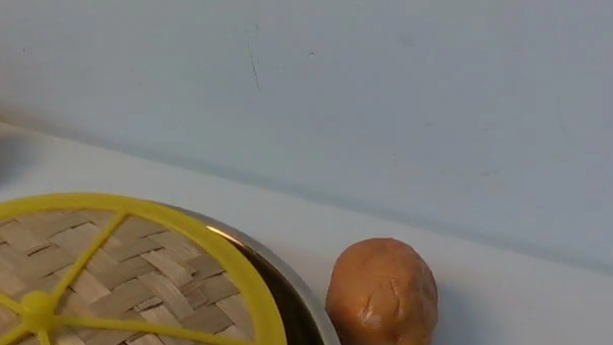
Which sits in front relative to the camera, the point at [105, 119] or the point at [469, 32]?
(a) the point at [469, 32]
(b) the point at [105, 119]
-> a
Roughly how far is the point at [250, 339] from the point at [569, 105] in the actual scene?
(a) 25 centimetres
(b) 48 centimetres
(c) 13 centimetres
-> a
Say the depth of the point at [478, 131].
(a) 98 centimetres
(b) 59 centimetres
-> b
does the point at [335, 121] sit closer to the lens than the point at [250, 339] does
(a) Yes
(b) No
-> b
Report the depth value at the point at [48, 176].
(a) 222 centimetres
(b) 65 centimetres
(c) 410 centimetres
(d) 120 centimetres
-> b
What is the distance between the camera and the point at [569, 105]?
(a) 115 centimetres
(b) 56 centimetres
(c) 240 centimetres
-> b
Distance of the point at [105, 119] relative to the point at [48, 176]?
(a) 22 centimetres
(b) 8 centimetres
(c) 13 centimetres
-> b
